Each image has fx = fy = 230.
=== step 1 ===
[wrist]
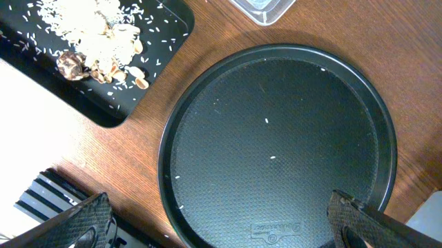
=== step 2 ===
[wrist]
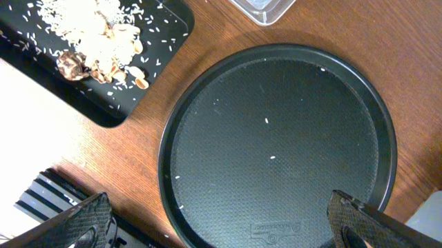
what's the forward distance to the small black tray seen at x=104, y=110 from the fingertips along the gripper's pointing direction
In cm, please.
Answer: approx. 22 centimetres
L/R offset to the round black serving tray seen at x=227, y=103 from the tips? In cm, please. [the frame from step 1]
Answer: right 1 centimetre
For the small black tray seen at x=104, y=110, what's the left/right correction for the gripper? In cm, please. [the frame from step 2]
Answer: left 17 centimetres
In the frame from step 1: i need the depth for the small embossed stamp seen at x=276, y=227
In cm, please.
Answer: approx. 36 centimetres
